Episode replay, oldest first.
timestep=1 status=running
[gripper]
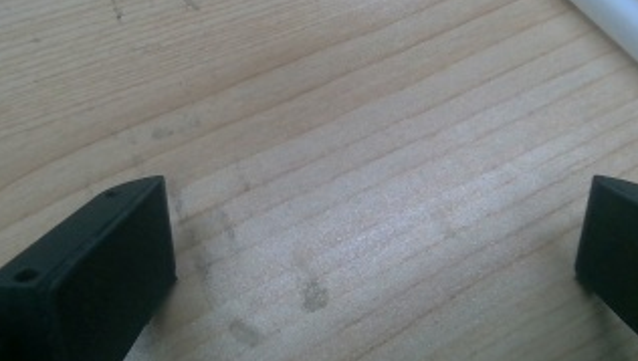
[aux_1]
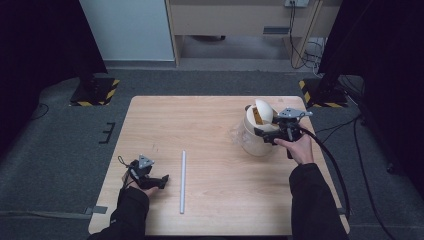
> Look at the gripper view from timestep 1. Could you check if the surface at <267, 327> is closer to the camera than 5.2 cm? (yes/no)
No
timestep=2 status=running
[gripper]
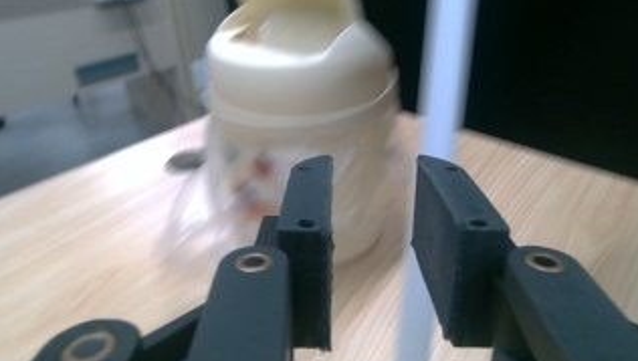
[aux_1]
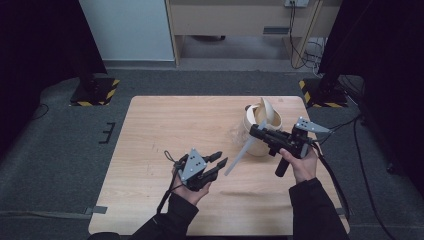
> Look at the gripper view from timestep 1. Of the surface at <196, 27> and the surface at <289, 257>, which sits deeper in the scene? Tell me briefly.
The surface at <196, 27> sits farther back.
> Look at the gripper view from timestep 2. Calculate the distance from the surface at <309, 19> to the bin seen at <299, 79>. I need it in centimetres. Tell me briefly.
Roughly 5.2 cm.
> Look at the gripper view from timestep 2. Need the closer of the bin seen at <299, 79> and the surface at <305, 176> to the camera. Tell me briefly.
That would be the surface at <305, 176>.
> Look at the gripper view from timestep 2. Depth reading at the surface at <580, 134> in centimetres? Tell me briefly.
I'd estimate 70.5 cm.
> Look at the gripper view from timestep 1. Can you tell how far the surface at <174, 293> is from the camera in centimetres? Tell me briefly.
Roughly 10.1 cm.
